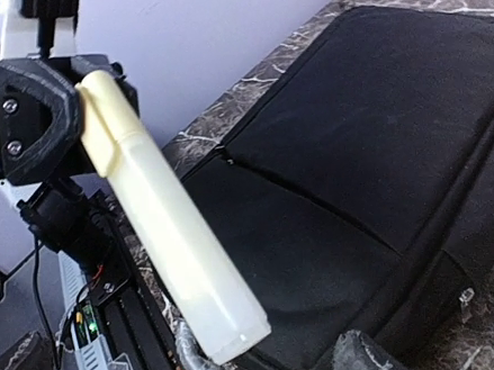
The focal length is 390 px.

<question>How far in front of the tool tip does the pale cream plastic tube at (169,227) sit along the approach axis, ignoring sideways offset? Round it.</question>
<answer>3 cm</answer>
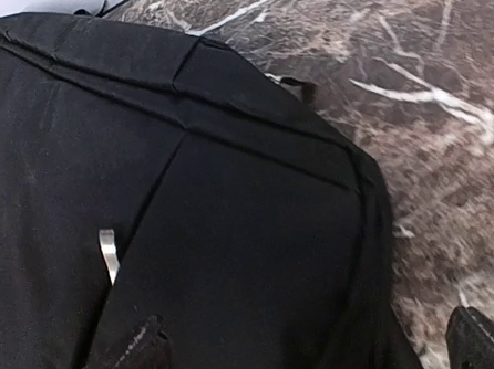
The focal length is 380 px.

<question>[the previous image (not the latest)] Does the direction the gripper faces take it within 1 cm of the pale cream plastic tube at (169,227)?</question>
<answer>no</answer>
